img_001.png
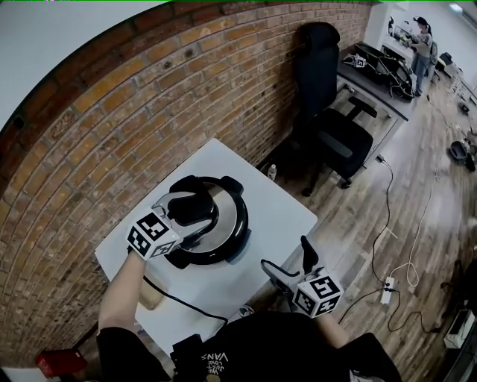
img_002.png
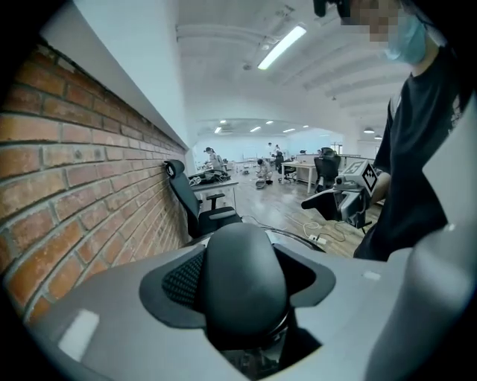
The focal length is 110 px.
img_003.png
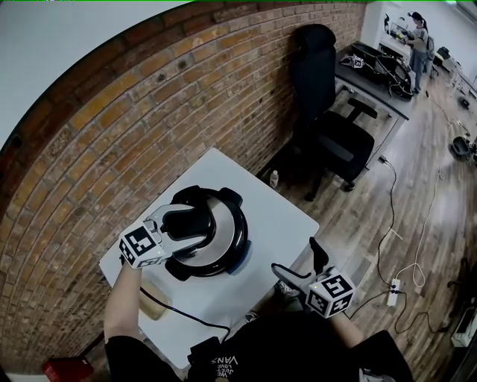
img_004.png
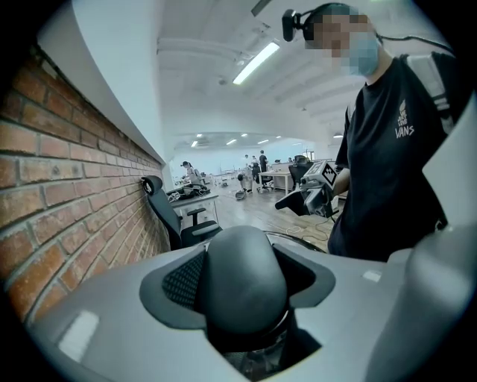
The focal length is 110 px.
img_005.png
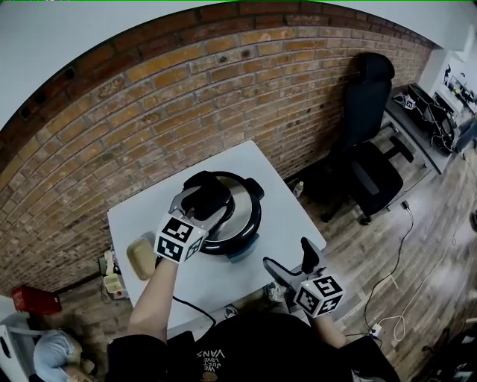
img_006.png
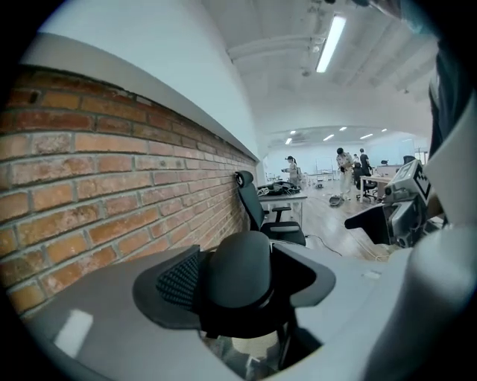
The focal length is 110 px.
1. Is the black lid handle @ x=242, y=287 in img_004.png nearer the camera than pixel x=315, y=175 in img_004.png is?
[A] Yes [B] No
A
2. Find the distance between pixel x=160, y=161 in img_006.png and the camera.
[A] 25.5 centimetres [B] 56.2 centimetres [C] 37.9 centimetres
C
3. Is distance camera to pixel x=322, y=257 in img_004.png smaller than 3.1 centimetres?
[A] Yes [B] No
B
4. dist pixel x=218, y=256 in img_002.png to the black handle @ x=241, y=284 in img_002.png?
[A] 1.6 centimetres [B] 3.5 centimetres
B
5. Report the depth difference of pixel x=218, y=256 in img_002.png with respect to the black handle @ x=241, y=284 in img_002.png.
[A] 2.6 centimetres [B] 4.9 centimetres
A
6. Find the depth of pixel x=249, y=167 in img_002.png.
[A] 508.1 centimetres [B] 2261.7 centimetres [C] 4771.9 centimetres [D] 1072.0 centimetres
A
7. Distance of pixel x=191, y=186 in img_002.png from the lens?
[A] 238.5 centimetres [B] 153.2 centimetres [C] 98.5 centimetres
B
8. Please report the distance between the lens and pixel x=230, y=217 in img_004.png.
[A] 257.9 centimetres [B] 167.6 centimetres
A
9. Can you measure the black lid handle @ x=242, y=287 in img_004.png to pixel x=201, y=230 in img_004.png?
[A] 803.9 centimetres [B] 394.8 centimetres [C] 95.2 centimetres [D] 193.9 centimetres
C
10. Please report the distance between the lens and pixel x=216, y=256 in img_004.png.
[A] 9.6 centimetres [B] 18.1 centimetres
A
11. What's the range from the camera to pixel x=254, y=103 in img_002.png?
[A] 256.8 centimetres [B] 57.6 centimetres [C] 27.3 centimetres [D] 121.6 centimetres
A
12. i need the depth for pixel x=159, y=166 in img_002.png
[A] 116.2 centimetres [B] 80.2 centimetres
B
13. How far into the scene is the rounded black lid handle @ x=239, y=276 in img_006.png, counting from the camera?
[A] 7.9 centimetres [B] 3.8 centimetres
A
